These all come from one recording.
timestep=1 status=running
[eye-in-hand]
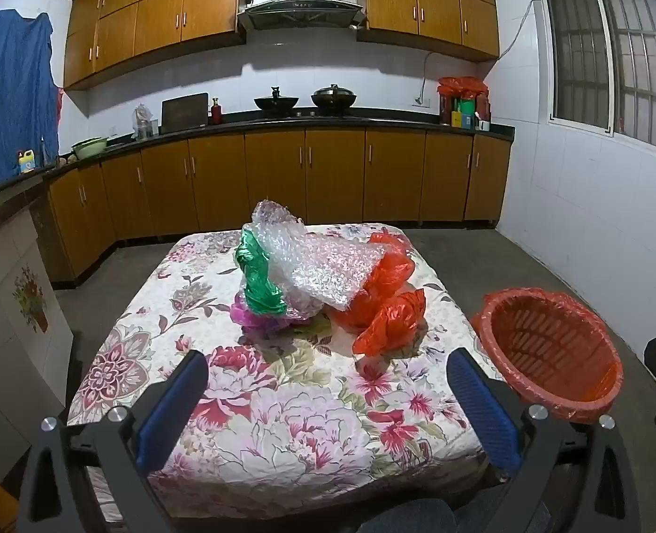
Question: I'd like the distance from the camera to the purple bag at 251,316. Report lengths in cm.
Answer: 34.6

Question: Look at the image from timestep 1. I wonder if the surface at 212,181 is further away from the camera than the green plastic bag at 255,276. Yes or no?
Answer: yes

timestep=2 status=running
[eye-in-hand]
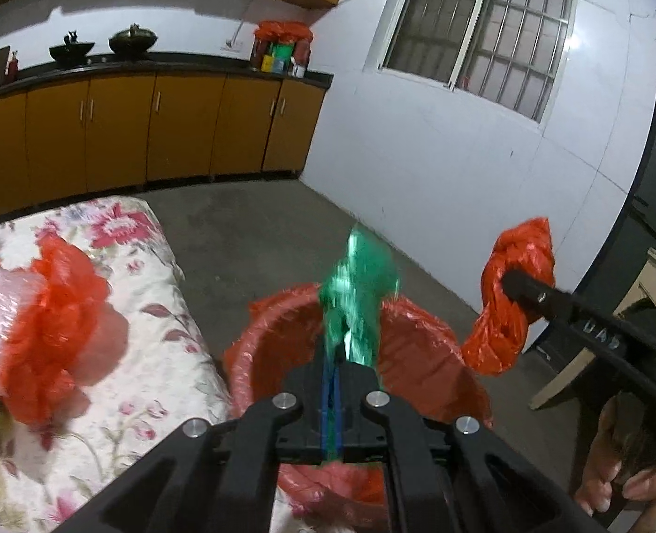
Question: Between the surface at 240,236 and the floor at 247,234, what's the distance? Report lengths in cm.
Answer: 3.5

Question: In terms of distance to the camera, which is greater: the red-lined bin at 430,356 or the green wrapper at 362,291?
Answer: red-lined bin

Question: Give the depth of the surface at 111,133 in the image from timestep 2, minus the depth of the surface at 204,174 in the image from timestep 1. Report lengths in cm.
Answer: -61.7

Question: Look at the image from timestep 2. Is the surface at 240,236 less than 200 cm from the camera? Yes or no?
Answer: yes

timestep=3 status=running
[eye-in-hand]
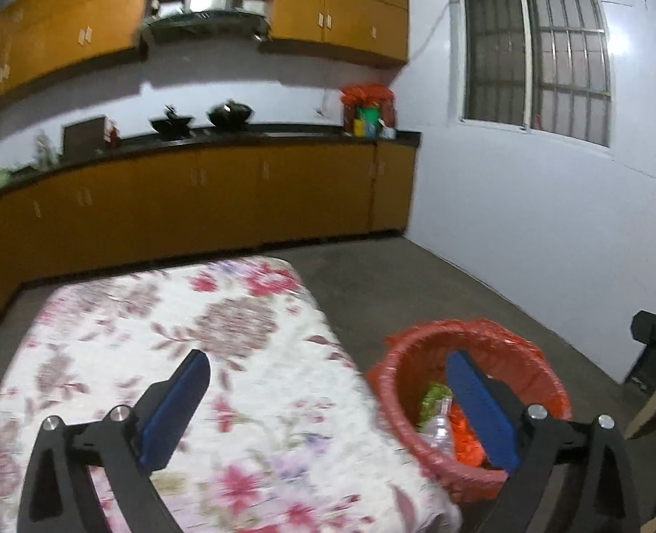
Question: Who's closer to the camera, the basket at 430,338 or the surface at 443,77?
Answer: basket at 430,338

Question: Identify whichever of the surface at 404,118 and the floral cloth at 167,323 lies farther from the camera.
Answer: surface at 404,118

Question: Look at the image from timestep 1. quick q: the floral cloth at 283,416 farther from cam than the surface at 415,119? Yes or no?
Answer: no

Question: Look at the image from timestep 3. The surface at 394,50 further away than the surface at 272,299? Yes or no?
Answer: yes

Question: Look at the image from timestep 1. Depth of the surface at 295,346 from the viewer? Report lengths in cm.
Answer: 36.4

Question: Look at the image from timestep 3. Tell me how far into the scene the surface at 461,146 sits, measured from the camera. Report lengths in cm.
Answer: 164.5

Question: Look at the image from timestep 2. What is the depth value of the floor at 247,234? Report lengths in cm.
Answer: 138.9

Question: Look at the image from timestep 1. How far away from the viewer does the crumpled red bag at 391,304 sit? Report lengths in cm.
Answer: 35.3

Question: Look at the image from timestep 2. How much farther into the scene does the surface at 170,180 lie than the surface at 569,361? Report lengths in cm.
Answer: 50.9

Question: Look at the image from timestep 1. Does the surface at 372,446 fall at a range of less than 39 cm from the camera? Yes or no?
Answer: yes

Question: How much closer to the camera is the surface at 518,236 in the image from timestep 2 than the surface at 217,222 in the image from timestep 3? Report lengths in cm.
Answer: 151.0

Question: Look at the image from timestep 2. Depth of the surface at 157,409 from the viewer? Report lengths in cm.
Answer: 17.7

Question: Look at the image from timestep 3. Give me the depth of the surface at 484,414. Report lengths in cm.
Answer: 7.6

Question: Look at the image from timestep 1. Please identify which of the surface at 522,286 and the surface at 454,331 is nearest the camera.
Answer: surface at 454,331

